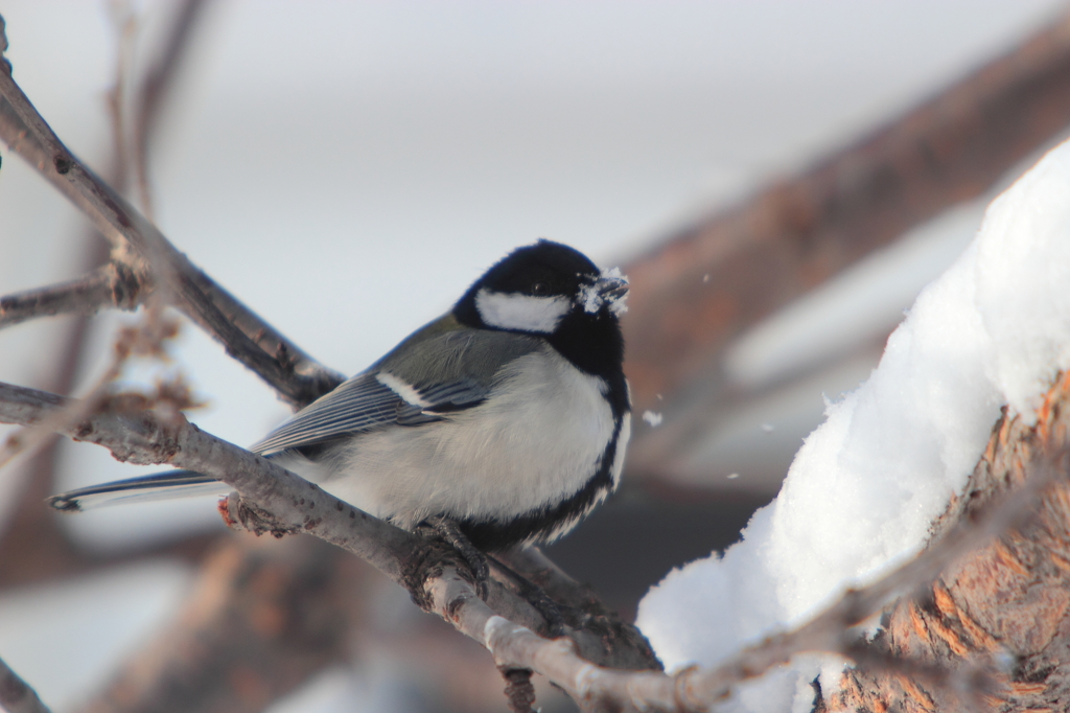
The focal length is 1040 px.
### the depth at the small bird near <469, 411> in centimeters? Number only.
21.5

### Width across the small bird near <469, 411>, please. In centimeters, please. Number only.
5.0

